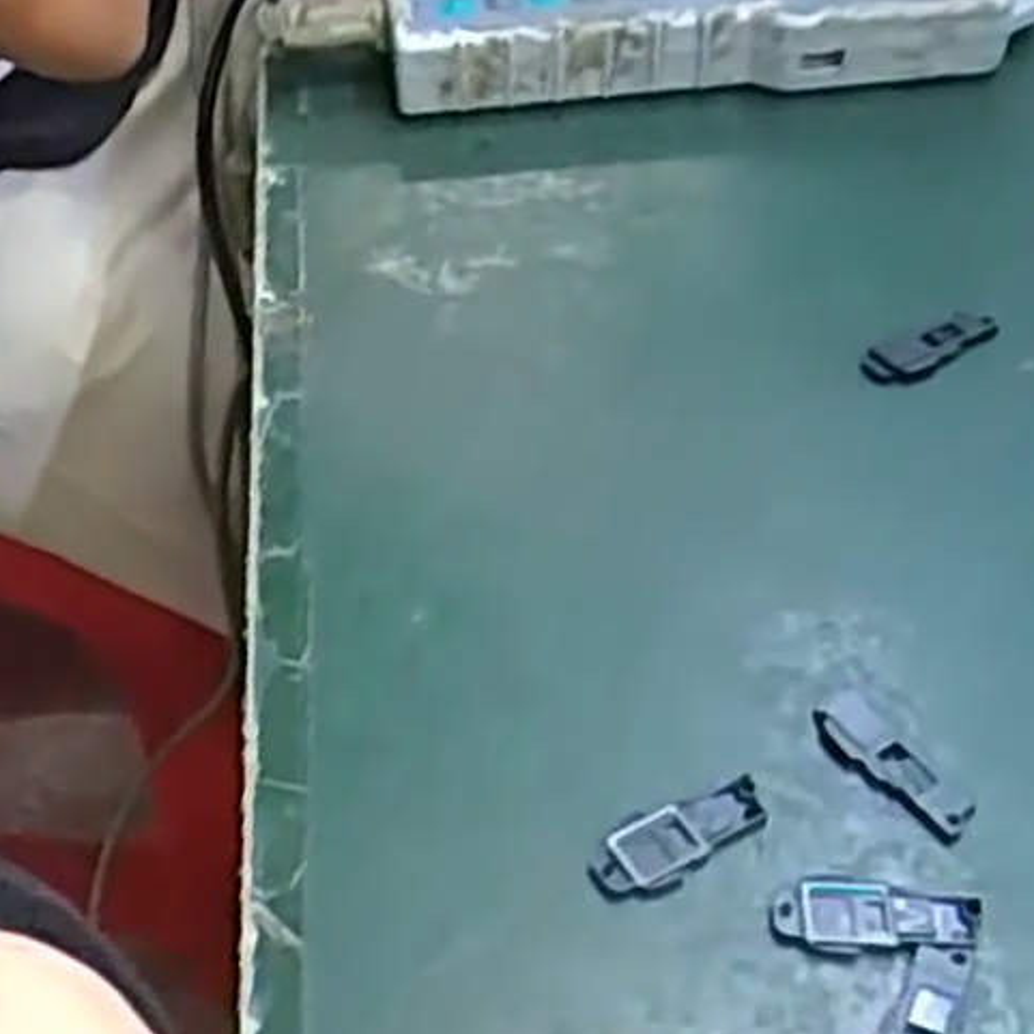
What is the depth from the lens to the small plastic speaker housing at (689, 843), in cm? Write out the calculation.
Edge pixels: (589, 874), (766, 810)
Real size across the line of sight ~ 3.9 cm
Apparent size = sqrt((766 - 589)**2 + (874 - 810)**2) = 188 px
Focal length ~ 1610 px
Depth = focal length * real size / apparent size = 1610 * 3.9 / 188 = 33.4 cm
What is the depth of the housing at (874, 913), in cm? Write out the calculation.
Edge pixels: (768, 913), (982, 913)
Real size across the line of sight ~ 4.2 cm
Apparent size = 982 - 768 = 214 px
Depth = focal length * real size / apparent size = 1610 * 4.2 / 214 = 31.6 cm
